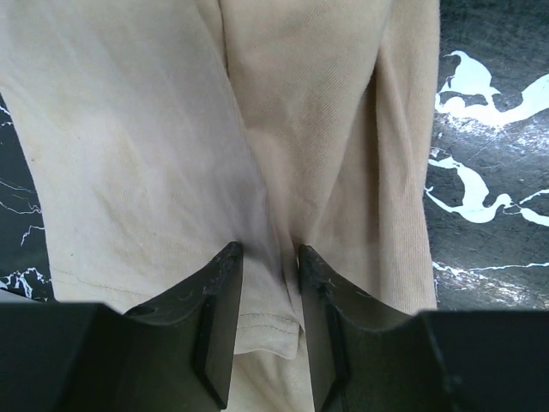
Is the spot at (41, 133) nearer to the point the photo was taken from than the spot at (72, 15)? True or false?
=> false
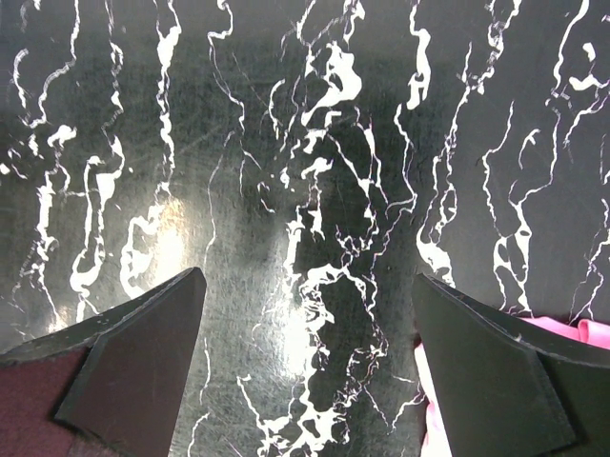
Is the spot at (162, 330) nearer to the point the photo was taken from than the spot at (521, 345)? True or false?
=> false
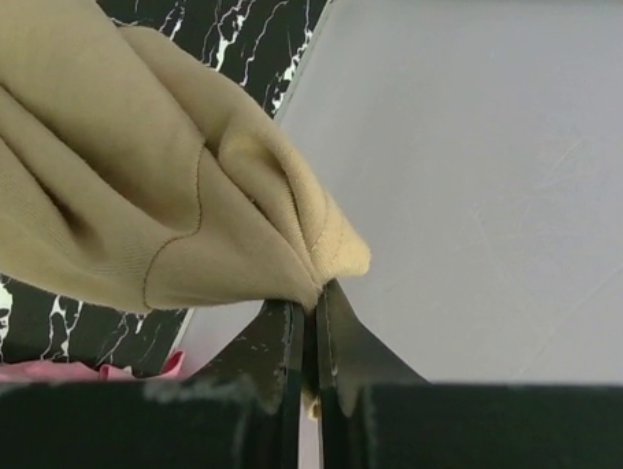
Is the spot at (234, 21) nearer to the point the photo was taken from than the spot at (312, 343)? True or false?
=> false
